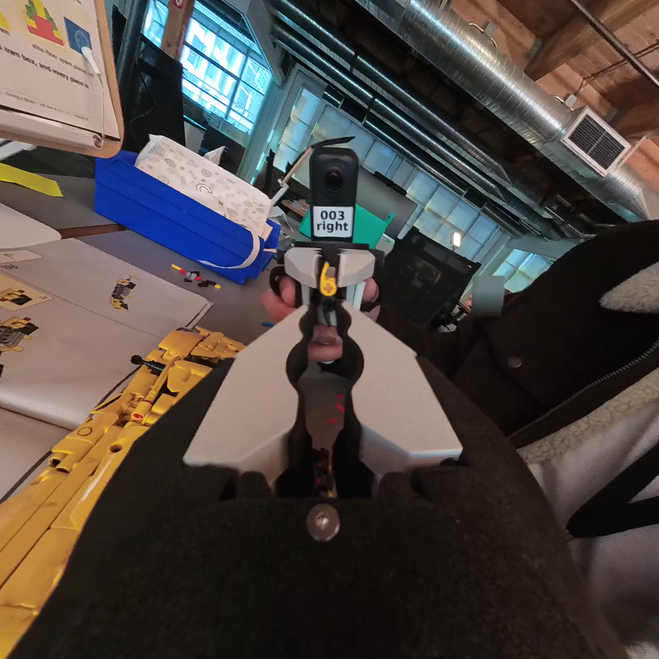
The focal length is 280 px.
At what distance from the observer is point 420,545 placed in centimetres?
4.7

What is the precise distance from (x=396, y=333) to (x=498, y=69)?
3.824 meters

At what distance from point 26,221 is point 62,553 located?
1.394 feet

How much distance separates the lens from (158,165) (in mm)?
503

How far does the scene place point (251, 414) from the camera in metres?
0.074

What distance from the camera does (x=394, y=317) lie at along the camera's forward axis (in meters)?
0.408

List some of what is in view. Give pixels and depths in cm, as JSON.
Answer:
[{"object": "open instruction booklet", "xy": [89, 321], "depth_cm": 26.6}, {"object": "table", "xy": [228, 310], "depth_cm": 42.9}]

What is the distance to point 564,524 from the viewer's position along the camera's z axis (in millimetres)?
257

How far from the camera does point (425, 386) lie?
8.3 centimetres

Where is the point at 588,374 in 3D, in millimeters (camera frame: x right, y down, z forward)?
(258, 45, 275)

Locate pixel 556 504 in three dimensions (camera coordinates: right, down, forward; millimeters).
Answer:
(217, 167, 264)

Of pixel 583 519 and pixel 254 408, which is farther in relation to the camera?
pixel 583 519

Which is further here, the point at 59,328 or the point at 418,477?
the point at 59,328

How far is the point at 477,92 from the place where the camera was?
2.968m

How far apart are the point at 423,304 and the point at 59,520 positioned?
4.341 feet

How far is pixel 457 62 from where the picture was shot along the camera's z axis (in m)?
2.777

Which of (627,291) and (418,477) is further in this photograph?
(627,291)

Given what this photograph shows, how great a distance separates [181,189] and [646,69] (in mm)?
3575
